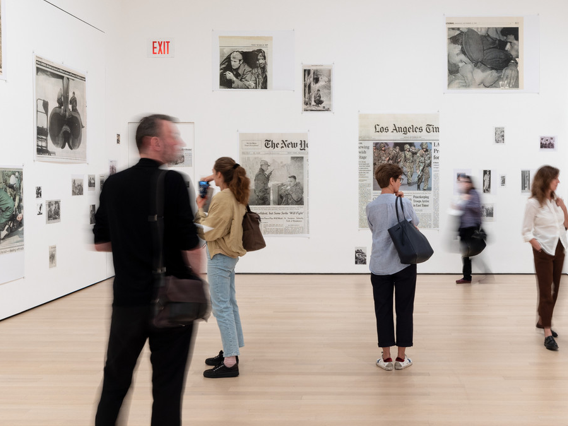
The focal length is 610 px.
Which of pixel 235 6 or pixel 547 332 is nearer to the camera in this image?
pixel 547 332

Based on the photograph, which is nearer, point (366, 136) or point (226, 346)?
point (226, 346)

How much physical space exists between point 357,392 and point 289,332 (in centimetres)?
193

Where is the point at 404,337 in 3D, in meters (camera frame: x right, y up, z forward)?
(1.02, -1.03, 5.06)

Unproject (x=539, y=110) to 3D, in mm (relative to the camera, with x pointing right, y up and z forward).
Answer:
(4270, 1714, 9612)

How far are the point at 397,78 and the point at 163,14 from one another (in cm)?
412

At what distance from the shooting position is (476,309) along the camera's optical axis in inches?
287

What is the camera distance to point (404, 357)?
5.15 m

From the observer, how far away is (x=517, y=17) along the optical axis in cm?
955

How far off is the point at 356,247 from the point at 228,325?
533 cm

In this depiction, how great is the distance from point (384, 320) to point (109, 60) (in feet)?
23.0

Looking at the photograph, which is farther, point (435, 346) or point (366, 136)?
point (366, 136)

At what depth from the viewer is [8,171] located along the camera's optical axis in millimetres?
7342

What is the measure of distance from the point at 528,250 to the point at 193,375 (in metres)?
6.52

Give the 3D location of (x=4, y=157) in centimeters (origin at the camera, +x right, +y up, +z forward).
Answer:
(-312, 65, 728)

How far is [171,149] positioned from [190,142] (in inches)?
288

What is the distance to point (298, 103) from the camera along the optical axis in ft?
33.1

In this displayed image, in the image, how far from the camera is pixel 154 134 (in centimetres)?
310

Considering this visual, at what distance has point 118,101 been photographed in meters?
10.4

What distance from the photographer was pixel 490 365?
201 inches

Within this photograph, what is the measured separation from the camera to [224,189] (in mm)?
5026

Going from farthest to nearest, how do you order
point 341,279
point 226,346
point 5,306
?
point 341,279, point 5,306, point 226,346

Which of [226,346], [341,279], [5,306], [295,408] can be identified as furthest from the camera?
[341,279]
